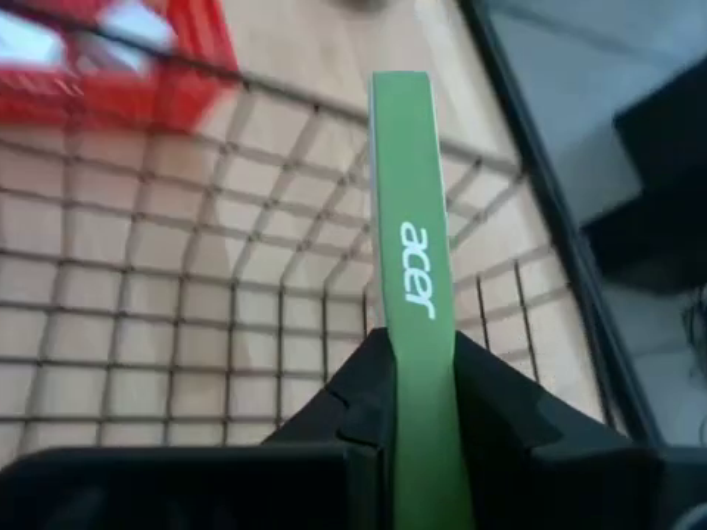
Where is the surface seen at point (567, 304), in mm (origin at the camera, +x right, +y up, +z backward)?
(189, -34, -413)

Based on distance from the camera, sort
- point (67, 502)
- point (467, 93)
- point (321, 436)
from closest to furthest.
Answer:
1. point (67, 502)
2. point (321, 436)
3. point (467, 93)

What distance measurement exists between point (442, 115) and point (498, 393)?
1.281 ft

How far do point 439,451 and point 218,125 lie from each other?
0.913 ft

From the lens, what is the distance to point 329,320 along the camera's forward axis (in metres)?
0.295

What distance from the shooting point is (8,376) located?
0.692 feet

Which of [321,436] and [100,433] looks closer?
[321,436]

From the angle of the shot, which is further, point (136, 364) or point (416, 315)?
point (136, 364)

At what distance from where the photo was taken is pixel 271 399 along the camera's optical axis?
26.1cm

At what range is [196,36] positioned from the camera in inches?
11.60

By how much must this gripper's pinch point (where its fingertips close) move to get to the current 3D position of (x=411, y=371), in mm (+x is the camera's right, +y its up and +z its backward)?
(-3, -1, 21)

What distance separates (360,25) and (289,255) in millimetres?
240

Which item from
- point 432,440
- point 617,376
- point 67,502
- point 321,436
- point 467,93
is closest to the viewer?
point 67,502

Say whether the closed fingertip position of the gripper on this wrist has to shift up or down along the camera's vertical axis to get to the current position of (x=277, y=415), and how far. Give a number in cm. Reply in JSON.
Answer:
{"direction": "down", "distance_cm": 6.3}

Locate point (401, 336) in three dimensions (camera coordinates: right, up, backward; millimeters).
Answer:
(9, -14, -91)

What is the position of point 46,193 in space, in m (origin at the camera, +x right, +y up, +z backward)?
(-0.156, 0.036, -0.245)

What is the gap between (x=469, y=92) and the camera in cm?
46.0

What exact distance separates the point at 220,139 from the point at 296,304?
0.117m

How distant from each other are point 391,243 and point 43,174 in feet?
0.745

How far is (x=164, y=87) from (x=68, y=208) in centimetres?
7.9

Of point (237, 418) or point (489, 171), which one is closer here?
point (237, 418)

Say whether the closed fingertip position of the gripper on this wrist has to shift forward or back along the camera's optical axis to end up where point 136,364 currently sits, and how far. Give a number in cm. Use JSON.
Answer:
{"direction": "forward", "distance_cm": 12.8}

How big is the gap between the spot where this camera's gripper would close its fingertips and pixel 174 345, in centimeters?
17.6

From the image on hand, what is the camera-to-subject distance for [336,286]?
30.7 centimetres

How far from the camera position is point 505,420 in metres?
0.064

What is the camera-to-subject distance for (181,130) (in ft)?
0.935

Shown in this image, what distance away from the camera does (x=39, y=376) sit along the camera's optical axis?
0.216m
